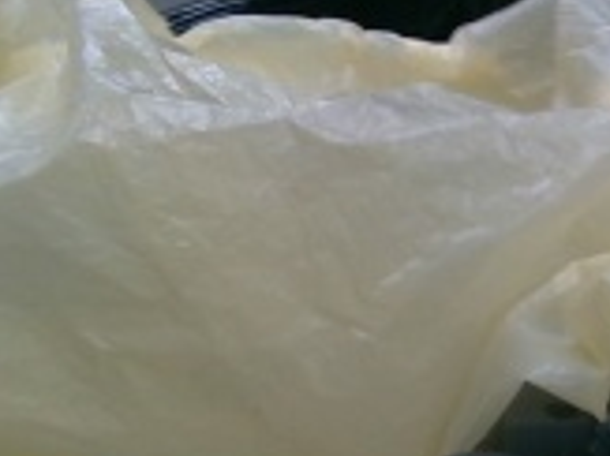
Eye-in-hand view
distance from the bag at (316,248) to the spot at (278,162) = 1.5 cm.
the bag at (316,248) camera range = 12.4 cm.
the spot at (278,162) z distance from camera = 12.8 cm.
